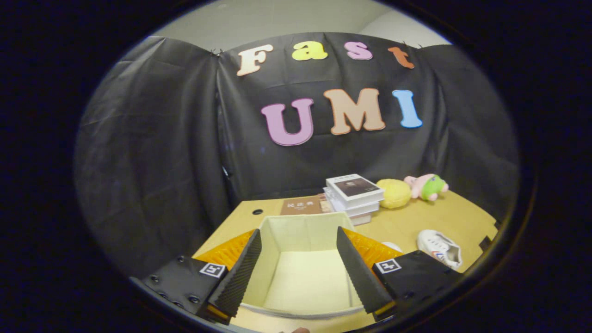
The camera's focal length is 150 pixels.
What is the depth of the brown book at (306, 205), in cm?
69.6
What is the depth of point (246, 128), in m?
0.910
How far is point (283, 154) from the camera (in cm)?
96.0
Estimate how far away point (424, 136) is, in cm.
77.9
